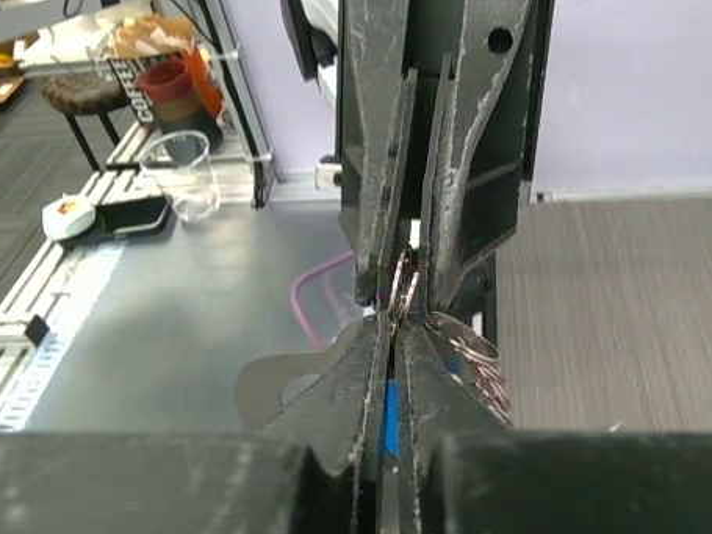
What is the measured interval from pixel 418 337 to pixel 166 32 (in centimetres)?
91.6

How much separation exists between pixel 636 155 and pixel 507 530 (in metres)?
0.84

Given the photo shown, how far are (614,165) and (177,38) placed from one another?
65.3cm

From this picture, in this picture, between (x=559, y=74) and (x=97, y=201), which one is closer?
(x=559, y=74)

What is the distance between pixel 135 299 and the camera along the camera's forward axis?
743mm

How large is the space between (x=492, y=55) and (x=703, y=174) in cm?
75.2

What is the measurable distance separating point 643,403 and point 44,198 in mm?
2354

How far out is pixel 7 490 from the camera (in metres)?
0.03

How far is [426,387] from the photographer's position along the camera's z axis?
99 mm

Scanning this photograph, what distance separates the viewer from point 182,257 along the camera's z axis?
0.78 meters

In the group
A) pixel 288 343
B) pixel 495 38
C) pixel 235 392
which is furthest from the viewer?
pixel 288 343

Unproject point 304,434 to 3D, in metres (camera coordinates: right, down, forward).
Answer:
(-0.007, 0.022, 0.080)

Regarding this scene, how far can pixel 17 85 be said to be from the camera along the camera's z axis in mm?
3126

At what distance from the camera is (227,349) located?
0.66 m

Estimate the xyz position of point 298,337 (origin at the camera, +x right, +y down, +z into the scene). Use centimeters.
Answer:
(-6.1, 7.5, 65.9)

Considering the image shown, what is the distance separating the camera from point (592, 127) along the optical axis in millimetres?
757

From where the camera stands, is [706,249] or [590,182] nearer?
[706,249]

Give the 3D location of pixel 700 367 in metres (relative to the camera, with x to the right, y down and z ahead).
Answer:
(0.321, 0.094, 0.547)

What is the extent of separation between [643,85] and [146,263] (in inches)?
25.46

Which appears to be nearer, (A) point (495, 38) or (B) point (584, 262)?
(A) point (495, 38)

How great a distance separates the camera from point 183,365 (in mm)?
659

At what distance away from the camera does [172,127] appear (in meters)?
0.91

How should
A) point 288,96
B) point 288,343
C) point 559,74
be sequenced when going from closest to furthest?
point 288,343 < point 559,74 < point 288,96
